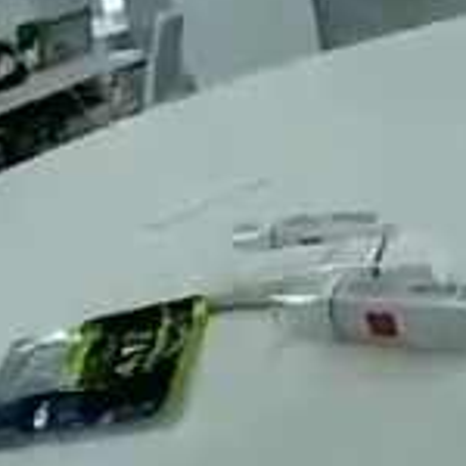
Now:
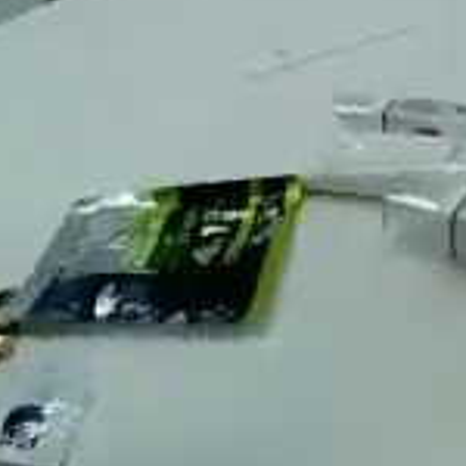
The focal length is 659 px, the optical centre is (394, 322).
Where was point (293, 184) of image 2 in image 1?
[198, 303]
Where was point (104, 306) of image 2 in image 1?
[40, 418]
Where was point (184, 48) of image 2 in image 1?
[101, 208]
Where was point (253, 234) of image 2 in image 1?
[166, 347]
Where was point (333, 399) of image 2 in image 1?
[242, 463]
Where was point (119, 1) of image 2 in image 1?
[41, 175]
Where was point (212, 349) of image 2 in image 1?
[136, 441]
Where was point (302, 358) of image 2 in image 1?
[214, 436]
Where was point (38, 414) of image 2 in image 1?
out of view
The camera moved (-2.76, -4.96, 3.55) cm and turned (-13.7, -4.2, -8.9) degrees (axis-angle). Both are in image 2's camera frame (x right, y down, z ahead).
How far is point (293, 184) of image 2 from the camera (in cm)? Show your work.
Match in image 1: (198, 303)
Lens distortion: too large to triangulate
Depth ≈ 38.0 cm
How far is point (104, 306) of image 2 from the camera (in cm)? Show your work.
Match in image 1: (40, 418)
Lens distortion: too large to triangulate
Depth ≈ 32.4 cm
